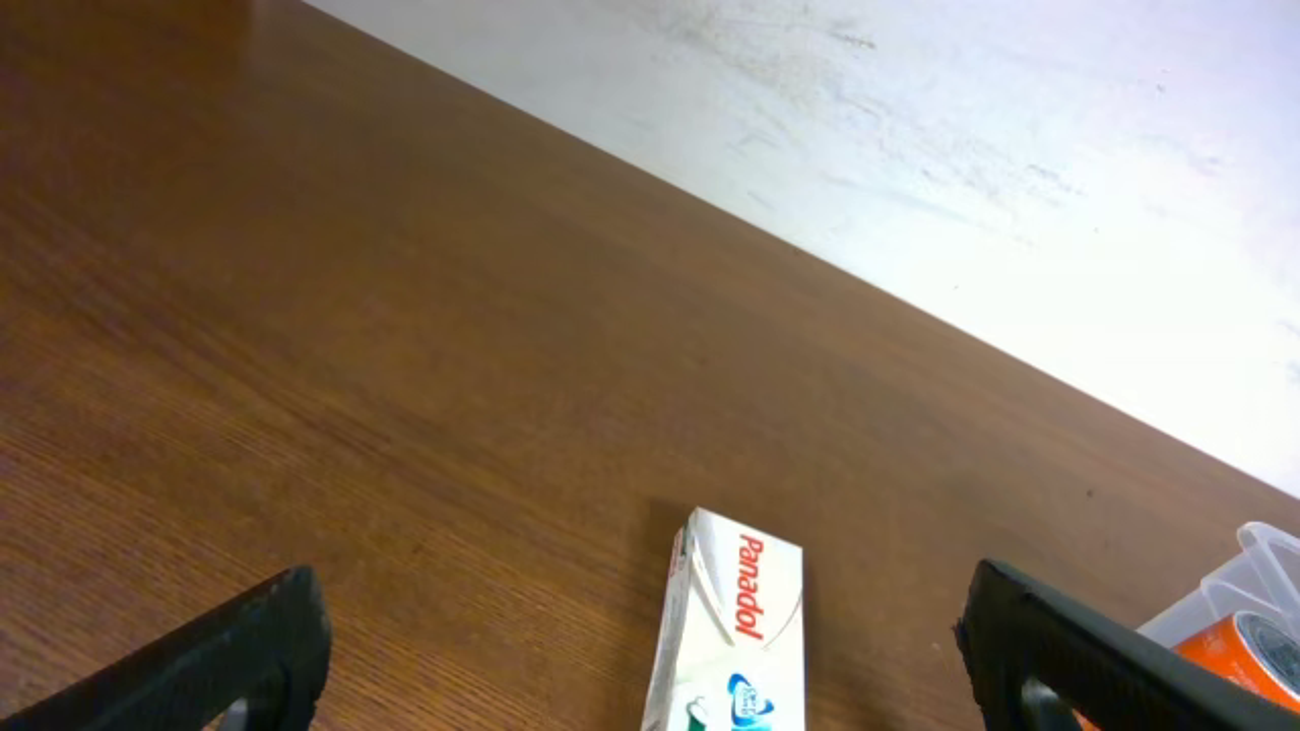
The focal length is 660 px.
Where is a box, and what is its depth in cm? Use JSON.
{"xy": [728, 658], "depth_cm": 23.2}
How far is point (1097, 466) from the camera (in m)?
0.498
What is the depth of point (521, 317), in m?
0.382
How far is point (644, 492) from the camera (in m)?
0.316
